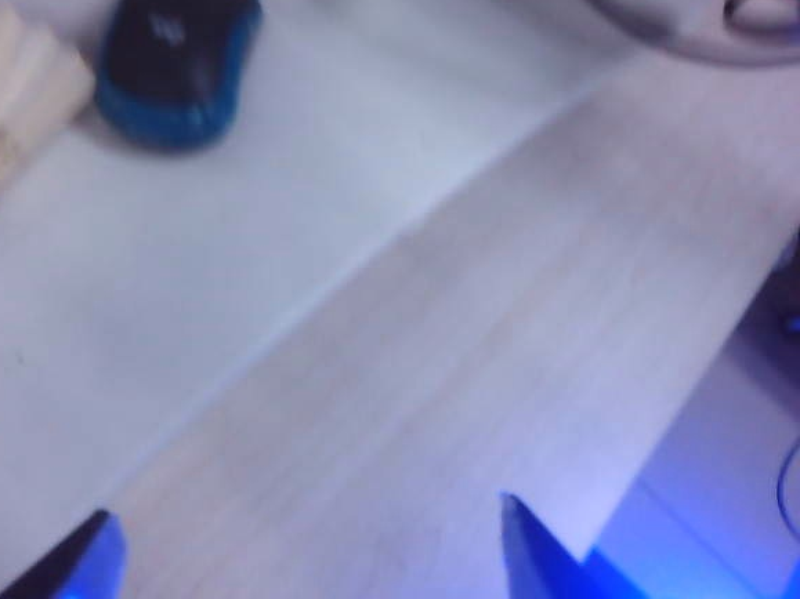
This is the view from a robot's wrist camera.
the mouse left/right of gripper: left
end effector to the mouse axial (cm): 18.9
wrist-cam vertical offset from the gripper axis to the mouse (cm; count up as positive): 4.4
